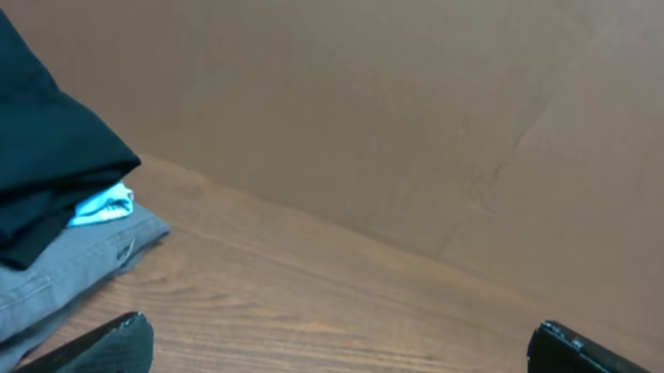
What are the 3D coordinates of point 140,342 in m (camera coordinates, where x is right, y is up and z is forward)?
(-0.044, -0.036, 0.091)

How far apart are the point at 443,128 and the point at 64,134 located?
48.6 centimetres

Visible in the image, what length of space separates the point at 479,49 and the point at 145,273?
511 millimetres

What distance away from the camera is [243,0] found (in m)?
0.517

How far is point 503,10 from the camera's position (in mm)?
537

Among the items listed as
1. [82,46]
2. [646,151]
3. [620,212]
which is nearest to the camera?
[82,46]

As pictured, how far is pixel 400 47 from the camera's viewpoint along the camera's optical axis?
21.78 inches

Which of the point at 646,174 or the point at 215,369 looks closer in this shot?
the point at 215,369

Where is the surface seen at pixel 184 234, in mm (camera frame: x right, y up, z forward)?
(-176, -58, 481)

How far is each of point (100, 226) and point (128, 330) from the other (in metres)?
0.318

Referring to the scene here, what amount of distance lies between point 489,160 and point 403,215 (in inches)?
6.62

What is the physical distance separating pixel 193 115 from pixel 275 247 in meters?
0.227

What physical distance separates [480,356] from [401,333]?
12.5 centimetres

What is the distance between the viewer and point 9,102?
0.328 m

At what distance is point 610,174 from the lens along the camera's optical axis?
66.8 centimetres

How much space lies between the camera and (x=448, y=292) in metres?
0.647

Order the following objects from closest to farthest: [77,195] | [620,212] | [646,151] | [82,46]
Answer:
[77,195], [82,46], [646,151], [620,212]

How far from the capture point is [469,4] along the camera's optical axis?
20.94 inches

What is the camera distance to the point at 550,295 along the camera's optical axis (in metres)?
0.786

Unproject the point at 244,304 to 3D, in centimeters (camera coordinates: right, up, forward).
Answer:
(-9.2, -12.6, 42.3)

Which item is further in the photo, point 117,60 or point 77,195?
point 117,60

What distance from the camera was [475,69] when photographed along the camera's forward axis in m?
0.574

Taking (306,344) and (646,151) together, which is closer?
(306,344)
